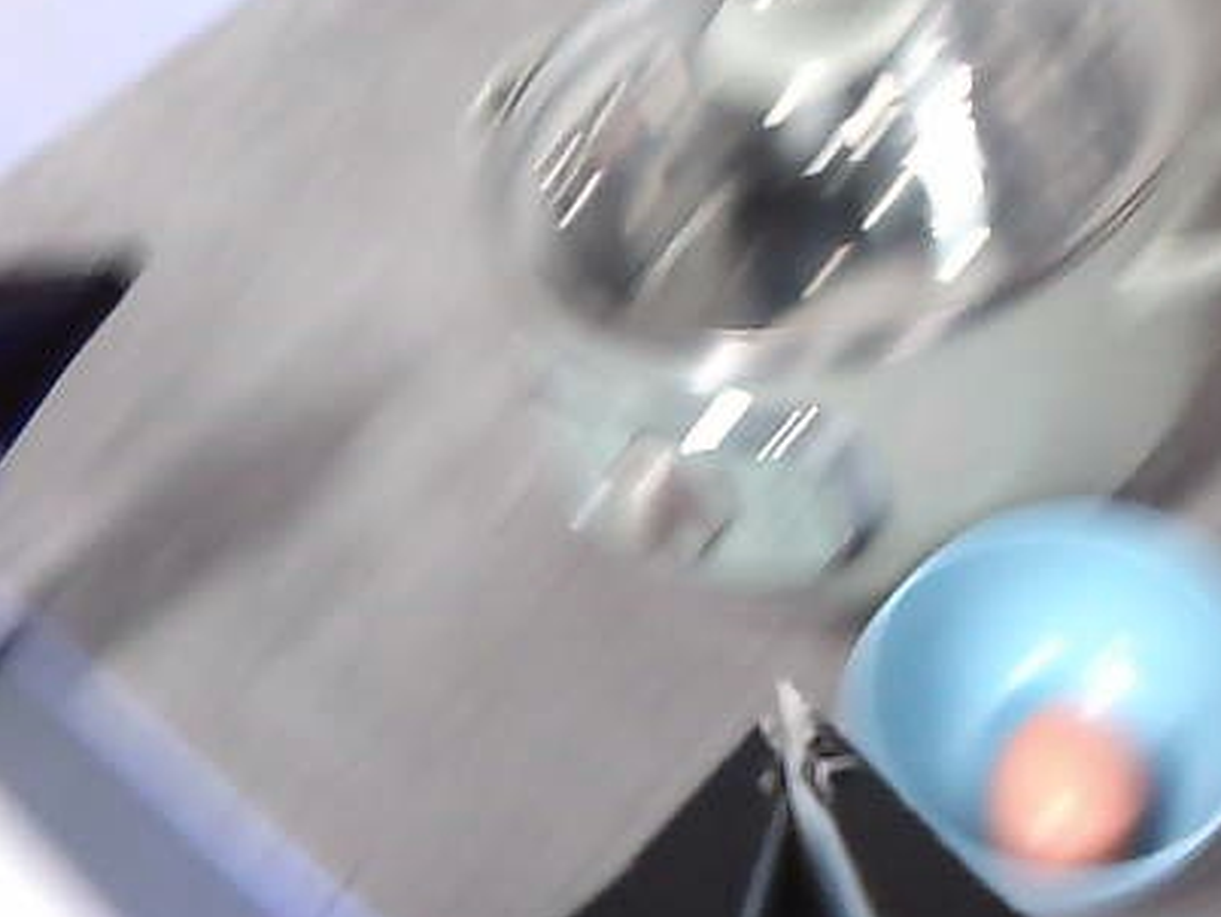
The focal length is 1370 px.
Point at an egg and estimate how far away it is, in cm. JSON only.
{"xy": [1067, 790], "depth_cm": 39.3}
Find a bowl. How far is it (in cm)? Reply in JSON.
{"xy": [1198, 648], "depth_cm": 42.0}
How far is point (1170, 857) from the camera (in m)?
0.357
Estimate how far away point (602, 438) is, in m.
0.435
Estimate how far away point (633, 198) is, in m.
0.510
